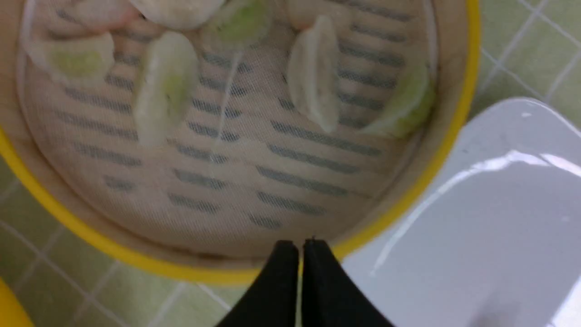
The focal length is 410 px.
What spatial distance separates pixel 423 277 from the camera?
257 millimetres

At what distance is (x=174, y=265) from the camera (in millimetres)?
192

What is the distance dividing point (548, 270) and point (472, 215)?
2.39 inches

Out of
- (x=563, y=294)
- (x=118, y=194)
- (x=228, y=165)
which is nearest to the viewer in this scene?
(x=118, y=194)

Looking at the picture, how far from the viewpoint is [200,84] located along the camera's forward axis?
240 mm

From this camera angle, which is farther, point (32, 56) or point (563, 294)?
point (563, 294)

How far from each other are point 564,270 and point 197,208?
0.235 m

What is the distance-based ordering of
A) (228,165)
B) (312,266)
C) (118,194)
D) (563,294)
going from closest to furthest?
(312,266) < (118,194) < (228,165) < (563,294)

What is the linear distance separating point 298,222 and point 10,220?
181 millimetres

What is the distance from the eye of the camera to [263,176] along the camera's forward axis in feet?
0.782

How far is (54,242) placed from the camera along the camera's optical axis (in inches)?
10.11

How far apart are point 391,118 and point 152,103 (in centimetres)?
13.7

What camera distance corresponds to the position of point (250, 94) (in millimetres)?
241

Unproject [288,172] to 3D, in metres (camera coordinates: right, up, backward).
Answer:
(-0.002, -0.002, -0.240)

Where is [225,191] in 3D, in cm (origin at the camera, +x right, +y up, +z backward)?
(-3.8, -1.3, -23.1)

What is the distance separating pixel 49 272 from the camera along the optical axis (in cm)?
25.5

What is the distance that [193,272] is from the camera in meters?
0.191

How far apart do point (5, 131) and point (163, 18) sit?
100 millimetres

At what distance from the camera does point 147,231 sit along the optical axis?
0.711 ft

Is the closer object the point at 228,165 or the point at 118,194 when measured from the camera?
the point at 118,194

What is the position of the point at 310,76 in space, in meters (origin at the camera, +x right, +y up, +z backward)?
(0.011, 0.055, -0.242)

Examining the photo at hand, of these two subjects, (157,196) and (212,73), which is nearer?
(157,196)
